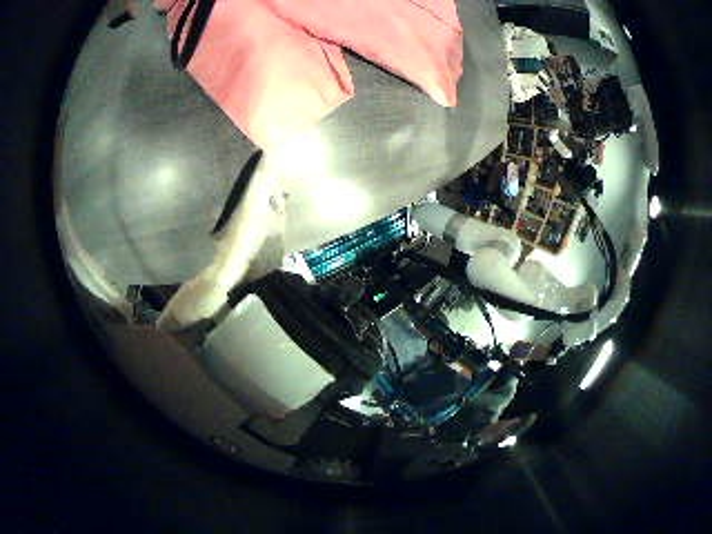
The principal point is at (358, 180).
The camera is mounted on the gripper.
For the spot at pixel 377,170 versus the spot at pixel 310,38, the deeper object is the spot at pixel 377,170.
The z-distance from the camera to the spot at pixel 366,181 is 29.0cm.
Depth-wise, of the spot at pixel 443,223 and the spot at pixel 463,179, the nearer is the spot at pixel 443,223.
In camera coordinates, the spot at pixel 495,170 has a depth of 138.3cm.
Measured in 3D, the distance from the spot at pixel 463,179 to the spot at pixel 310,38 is 235.6cm.
